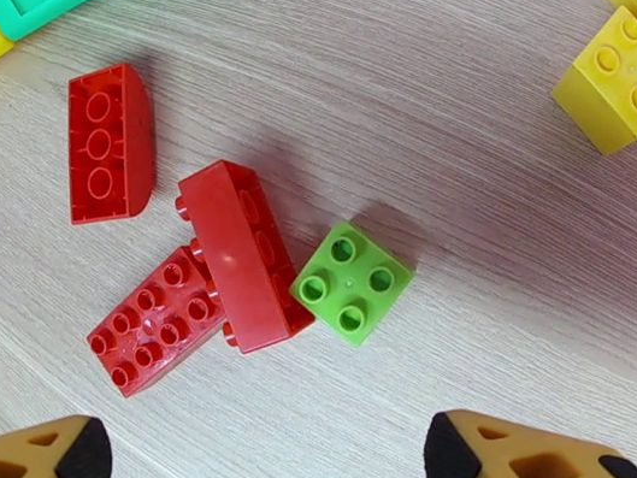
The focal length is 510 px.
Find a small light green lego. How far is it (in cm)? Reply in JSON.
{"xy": [353, 279], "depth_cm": 16.5}
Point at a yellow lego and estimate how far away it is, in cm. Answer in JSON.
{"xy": [617, 86], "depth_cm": 12.1}
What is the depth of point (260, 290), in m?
0.163
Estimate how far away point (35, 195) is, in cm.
24.1
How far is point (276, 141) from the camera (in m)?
0.199
